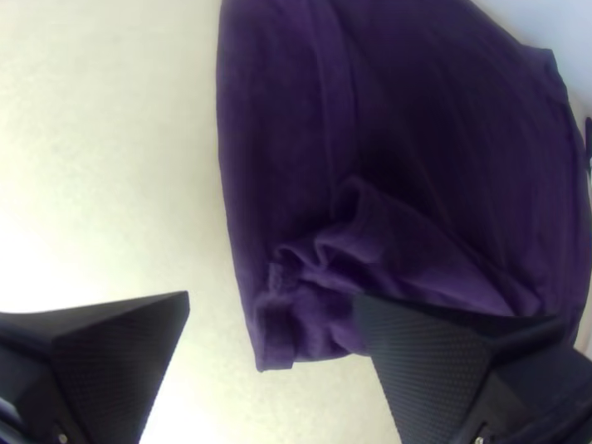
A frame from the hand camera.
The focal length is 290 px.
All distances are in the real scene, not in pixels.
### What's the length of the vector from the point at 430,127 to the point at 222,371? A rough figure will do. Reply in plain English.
Close to 205 mm.

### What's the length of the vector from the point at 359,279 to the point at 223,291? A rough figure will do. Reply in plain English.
Close to 73 mm.

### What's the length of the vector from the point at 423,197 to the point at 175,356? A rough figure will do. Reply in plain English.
Close to 176 mm.

